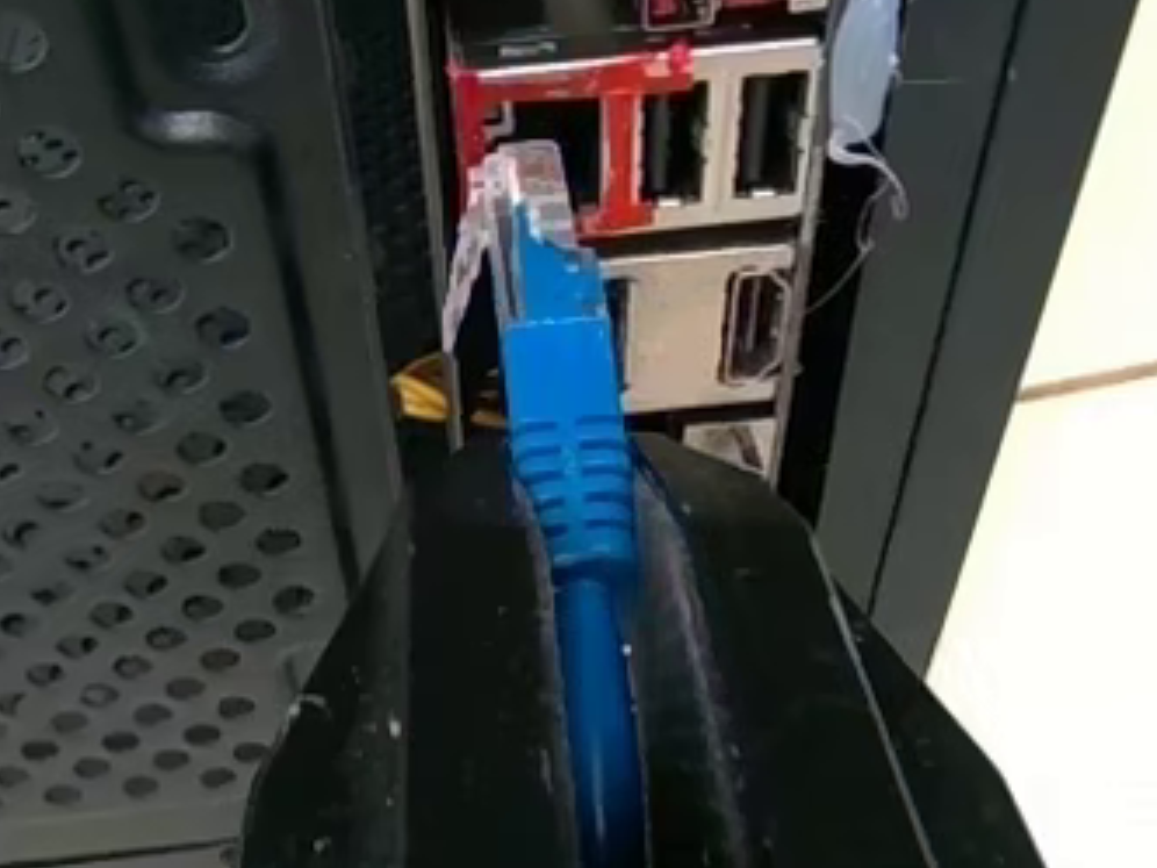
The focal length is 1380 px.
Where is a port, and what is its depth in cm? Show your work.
Position in the image: (771, 106)
Edge pixels: (765, 192), (775, 73)
Apparent size = sqrt((775 - 765)^2 + (192 - 73)^2) = 119 px
Actual size ≈ 1.2 cm
Distance = focal length * actual size / apparent size = 1380 * 1.2 / 119 = 13.9 cm
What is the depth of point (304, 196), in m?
0.127
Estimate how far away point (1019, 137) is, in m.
0.132
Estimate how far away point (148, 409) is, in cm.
14.2
